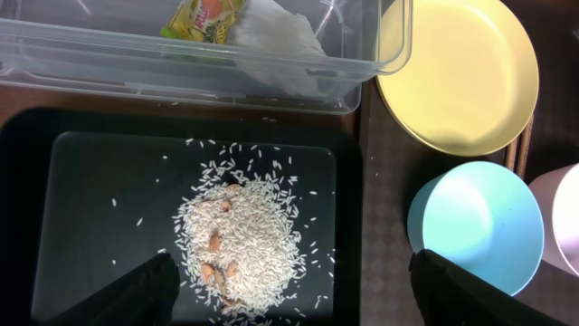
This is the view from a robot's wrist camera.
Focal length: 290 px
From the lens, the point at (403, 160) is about 29.6 cm away.
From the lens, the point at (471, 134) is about 30.7 cm away.
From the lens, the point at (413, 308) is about 28.2 cm away.
